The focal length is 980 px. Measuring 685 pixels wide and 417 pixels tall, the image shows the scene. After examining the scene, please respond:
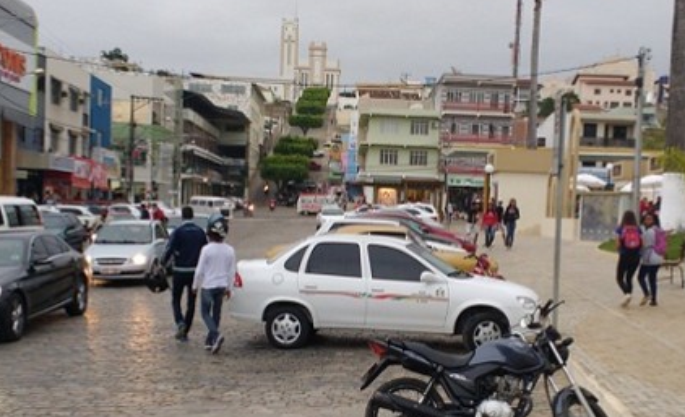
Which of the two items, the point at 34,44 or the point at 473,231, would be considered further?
the point at 34,44

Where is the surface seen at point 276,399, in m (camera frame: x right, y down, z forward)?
(-0.65, 1.90, 9.71)

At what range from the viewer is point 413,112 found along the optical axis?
260 feet

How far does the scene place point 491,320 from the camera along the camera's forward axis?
12.4 metres

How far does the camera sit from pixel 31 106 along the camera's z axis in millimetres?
49695

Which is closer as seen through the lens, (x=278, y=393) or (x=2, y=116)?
(x=278, y=393)

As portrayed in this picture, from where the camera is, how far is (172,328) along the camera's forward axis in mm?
14931

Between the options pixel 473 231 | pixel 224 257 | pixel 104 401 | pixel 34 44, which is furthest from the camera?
pixel 34 44

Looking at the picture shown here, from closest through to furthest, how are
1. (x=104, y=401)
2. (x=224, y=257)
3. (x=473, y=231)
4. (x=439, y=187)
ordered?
(x=104, y=401) → (x=224, y=257) → (x=473, y=231) → (x=439, y=187)

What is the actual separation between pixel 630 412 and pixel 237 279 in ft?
18.8

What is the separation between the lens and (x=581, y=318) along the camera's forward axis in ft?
51.4

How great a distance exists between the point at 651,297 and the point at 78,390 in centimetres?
1091

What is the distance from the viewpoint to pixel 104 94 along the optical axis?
66.2 m

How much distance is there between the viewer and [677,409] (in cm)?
887

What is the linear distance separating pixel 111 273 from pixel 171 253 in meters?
8.43

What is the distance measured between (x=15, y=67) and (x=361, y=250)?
1482 inches

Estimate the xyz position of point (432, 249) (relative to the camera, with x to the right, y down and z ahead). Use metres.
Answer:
(1.85, 0.84, 20.20)

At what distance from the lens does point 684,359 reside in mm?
11685

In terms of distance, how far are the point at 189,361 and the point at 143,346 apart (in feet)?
4.59

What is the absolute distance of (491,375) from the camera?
7.34 meters

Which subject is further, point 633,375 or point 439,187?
point 439,187

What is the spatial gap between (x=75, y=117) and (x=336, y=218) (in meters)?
41.5

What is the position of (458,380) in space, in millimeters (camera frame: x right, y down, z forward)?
(870, 1290, 7321)
